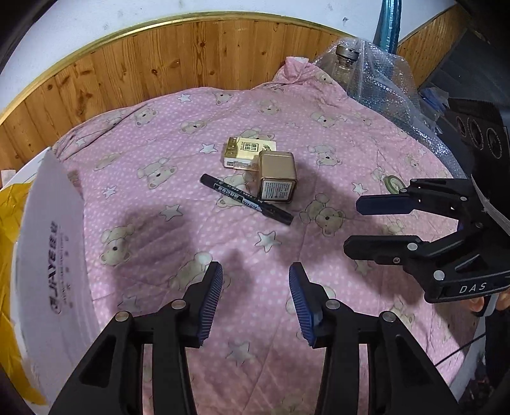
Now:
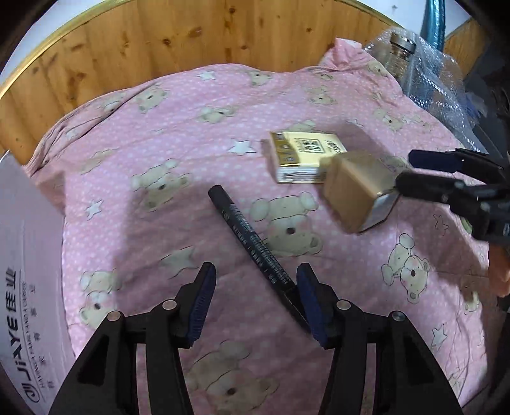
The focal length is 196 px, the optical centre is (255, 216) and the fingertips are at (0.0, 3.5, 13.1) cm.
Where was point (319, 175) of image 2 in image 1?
[251, 165]
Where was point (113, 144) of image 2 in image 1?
[118, 149]
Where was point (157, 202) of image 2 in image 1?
[156, 183]
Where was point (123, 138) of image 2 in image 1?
[126, 144]
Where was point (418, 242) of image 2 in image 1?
[334, 200]
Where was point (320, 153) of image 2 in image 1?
[253, 151]
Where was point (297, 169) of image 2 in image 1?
[235, 160]
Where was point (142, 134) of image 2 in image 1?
[140, 142]
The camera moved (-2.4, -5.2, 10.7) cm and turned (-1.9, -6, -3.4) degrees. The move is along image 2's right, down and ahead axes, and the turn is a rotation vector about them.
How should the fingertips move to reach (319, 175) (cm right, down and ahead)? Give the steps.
In image 1: (251, 165)
Lens distortion: too large to triangulate
Depth by eye ≈ 16.8 cm
Right of the camera ≈ 5.8 cm
Down from the camera ≈ -3.7 cm
Offset = (right, down, depth) − fingertips = (5.8, -3.7, 16.8) − (0.0, 3.5, 13.1) = (5.8, -7.2, 3.7) cm
Would closing now pinch that exact spot? no
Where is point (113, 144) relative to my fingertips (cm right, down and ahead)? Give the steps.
In image 1: (118, 149)
Lens distortion: too large to triangulate
Depth by eye ≈ 20.1 cm
Right of the camera ≈ -19.2 cm
Down from the camera ≈ -9.7 cm
Offset = (right, down, depth) − fingertips = (-19.2, -9.7, 20.1) − (0.0, 3.5, 13.1) = (-19.2, -13.2, 7.0) cm
Would closing now pinch that exact spot? no
